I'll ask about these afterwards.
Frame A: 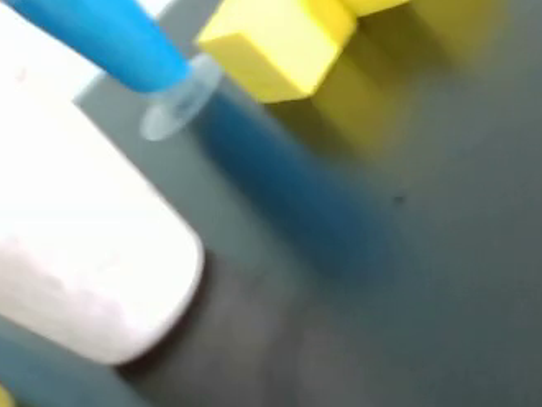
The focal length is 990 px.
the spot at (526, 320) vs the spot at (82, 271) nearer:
The spot at (526, 320)
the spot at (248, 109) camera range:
39.4 centimetres
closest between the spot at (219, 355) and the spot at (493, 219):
The spot at (493, 219)
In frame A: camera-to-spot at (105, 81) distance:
55.4 centimetres
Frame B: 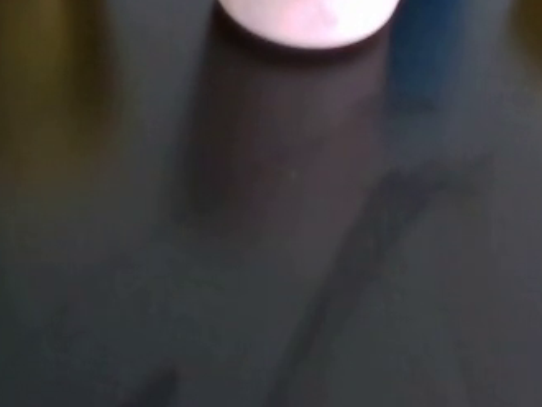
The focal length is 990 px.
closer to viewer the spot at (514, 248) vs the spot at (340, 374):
The spot at (340, 374)
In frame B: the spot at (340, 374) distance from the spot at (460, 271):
4.8 centimetres
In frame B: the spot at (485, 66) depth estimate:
32.0 centimetres
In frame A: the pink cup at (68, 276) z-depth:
30.1 centimetres
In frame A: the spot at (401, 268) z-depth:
26.6 centimetres
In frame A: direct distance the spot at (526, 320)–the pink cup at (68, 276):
14.1 centimetres
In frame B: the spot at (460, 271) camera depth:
26.2 centimetres
